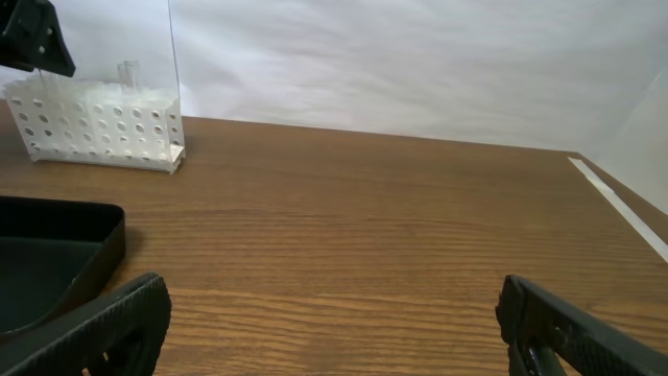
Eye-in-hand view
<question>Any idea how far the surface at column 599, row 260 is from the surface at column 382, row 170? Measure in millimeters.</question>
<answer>291 millimeters.</answer>
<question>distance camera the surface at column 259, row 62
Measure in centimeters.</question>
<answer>56.1 centimeters.</answer>
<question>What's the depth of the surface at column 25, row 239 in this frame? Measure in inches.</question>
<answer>12.4 inches.</answer>
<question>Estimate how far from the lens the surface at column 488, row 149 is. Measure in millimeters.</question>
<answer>635 millimeters.</answer>
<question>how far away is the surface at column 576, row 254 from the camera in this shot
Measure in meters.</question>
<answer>0.402 meters.</answer>
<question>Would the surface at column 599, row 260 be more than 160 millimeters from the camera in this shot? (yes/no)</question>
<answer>Yes.</answer>
